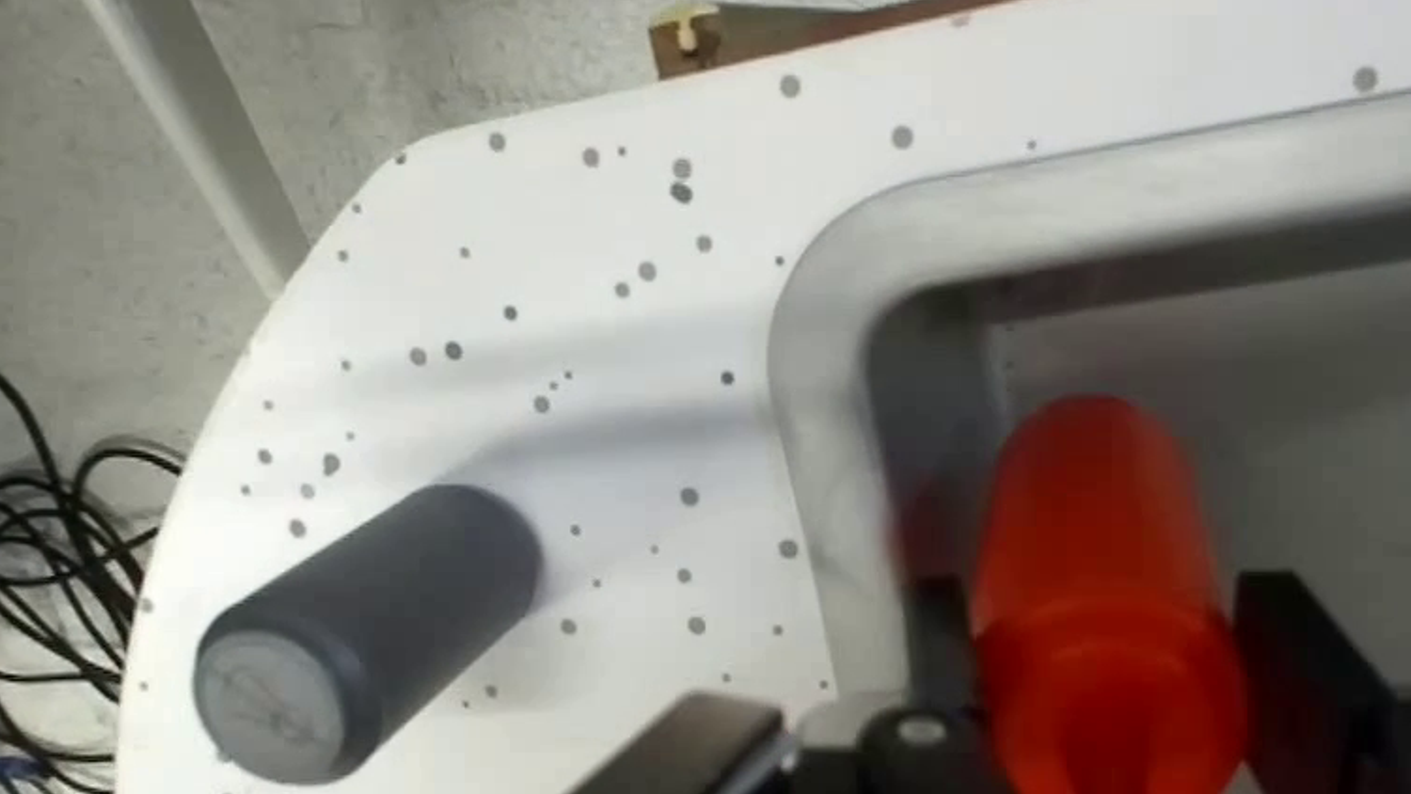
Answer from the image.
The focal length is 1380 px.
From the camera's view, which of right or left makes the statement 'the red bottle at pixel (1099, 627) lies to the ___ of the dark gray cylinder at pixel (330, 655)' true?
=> Right.
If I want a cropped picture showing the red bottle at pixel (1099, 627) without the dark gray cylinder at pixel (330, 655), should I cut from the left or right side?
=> Left.
